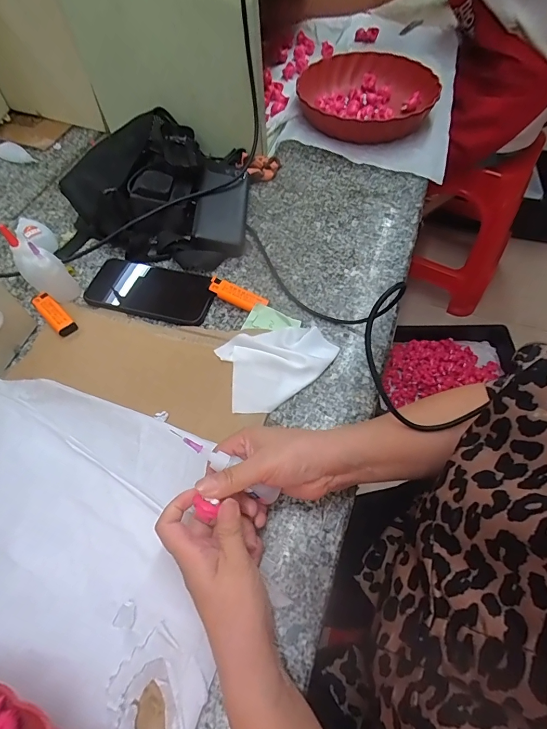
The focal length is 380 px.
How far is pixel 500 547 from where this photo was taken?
0.209 m

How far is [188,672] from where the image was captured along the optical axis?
0.300 metres

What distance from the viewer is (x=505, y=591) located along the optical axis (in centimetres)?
20.3

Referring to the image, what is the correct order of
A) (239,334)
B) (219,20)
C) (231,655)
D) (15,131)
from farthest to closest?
(15,131) → (219,20) → (239,334) → (231,655)

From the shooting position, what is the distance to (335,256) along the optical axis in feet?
1.778

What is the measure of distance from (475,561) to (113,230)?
0.570 metres

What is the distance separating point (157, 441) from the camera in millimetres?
388

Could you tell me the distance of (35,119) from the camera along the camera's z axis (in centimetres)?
75.3

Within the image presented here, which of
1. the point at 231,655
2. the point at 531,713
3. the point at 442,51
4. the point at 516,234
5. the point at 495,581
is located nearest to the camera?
the point at 531,713

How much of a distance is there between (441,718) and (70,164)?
0.864 m

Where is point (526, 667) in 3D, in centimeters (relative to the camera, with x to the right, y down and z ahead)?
(11.7, 14.0, 17.7)

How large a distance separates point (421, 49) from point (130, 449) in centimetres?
114.4

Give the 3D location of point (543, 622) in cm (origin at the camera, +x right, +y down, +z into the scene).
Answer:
(12.6, 12.0, 17.9)

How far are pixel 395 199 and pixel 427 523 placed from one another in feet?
1.665

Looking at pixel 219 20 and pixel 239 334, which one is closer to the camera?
pixel 239 334

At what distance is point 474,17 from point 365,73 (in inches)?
14.37

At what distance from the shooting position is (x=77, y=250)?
56.4cm

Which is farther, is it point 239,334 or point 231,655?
point 239,334

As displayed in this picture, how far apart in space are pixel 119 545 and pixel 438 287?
130.4 centimetres

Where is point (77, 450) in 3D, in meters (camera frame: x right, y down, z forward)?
(-0.196, 0.086, 0.383)

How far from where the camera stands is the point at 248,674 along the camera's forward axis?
25.9cm

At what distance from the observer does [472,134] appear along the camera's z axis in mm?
988

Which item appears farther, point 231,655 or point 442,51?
point 442,51
